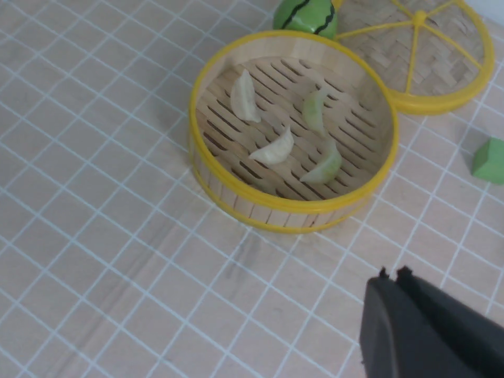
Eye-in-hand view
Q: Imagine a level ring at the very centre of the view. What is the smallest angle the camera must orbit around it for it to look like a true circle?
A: Roughly 27 degrees.
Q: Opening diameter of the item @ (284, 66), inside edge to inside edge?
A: Roughly 210 mm.
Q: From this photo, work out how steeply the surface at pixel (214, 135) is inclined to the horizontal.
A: Roughly 10 degrees.
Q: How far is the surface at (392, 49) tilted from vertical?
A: Roughly 80 degrees.
